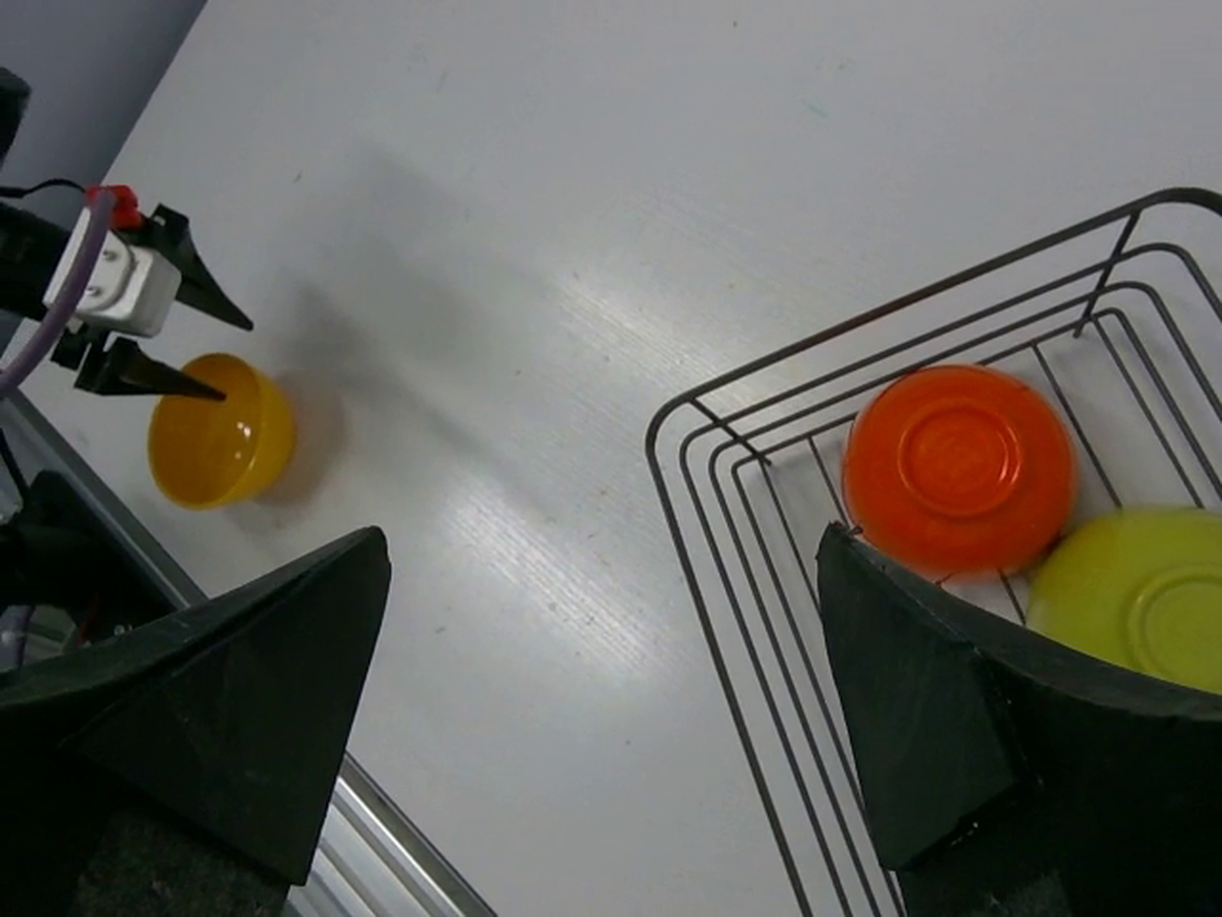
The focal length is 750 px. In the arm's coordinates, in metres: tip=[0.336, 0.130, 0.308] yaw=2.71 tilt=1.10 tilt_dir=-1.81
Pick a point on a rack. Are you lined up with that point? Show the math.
Rack: pixel (1100, 314)
Going straight down, the gripper lands at: (806, 580)
Offset right in the picture ≈ 0.156 m
Offset up in the picture ≈ 0.134 m
Picture right, in the arm's axes = (cos(yaw), sin(yaw)) = (cos(2.71), sin(2.71)) = (-0.908, 0.418)
Picture up, in the arm's axes = (-sin(yaw), cos(yaw)) = (-0.418, -0.908)
Move = offset right × picture right + offset up × picture up = 0.156 × (-0.908, 0.418) + 0.134 × (-0.418, -0.908) = (-0.198, -0.056) m
New position = tip + move = (0.336, 0.130) + (-0.198, -0.056) = (0.138, 0.074) m
Length of the move = √((-0.198)² + (-0.056)²) = 0.206 m
Lined up (within 0.02 m)? 0.206 ≥ 0.02, so no
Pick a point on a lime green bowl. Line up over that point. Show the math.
Lime green bowl: pixel (1127, 593)
Going straight down, the gripper lands at: (806, 580)
Offset right in the picture ≈ 0.138 m
Offset up in the picture ≈ -0.008 m
Picture right, in the arm's axes = (cos(yaw), sin(yaw)) = (cos(2.71), sin(2.71)) = (-0.908, 0.418)
Picture up, in the arm's axes = (-sin(yaw), cos(yaw)) = (-0.418, -0.908)
Move = offset right × picture right + offset up × picture up = 0.138 × (-0.908, 0.418) + (-0.008) × (-0.418, -0.908) = (-0.122, 0.065) m
New position = tip + move = (0.336, 0.130) + (-0.122, 0.065) = (0.214, 0.195) m
Length of the move = √((-0.122)² + 0.065²) = 0.138 m
Lined up before moving (within 0.02 m)? 0.138 ≥ 0.02, so no
